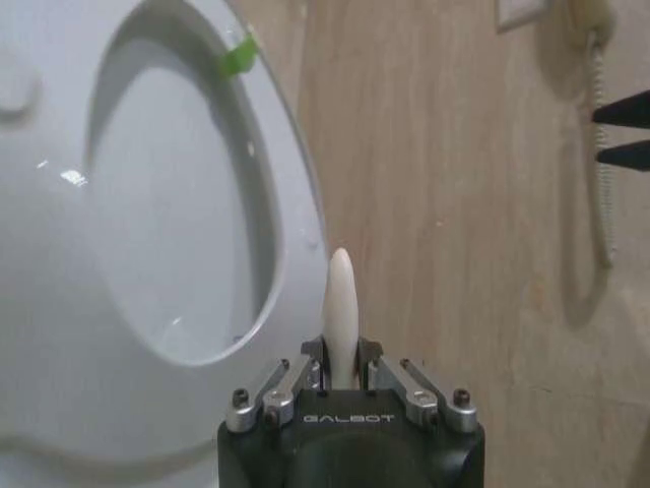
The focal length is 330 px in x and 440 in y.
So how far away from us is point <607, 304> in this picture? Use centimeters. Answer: 49.8
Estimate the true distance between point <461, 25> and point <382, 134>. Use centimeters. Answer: 24.9
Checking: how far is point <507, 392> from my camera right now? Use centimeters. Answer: 55.4
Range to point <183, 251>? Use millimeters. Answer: 367
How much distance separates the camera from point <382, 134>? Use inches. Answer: 31.7
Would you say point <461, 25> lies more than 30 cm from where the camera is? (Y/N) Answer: Y
